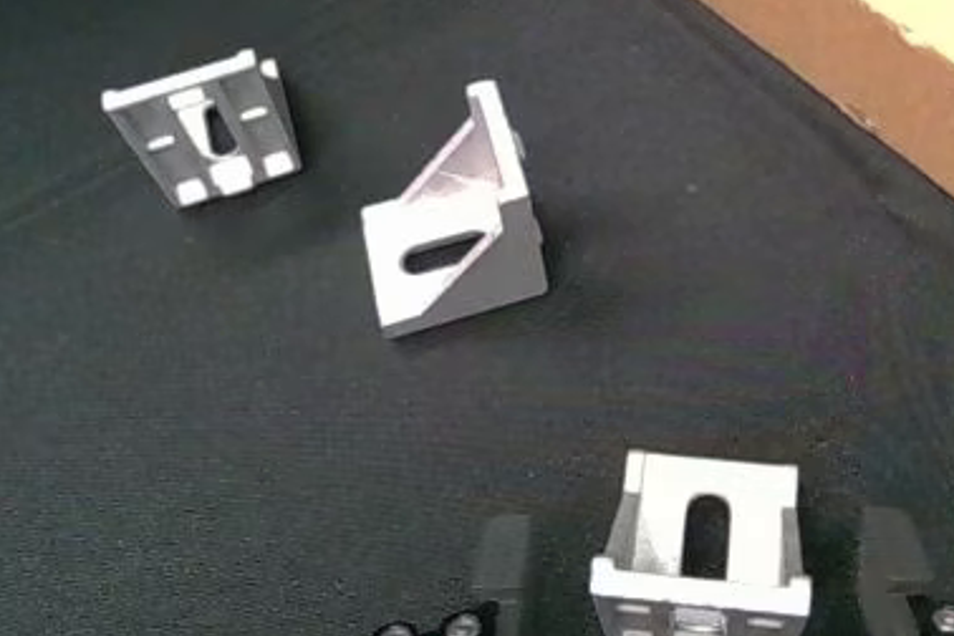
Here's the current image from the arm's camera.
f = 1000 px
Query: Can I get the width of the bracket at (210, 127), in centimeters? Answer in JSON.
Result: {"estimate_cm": 3.6}
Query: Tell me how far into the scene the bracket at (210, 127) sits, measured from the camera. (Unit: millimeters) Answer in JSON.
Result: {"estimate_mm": 245}
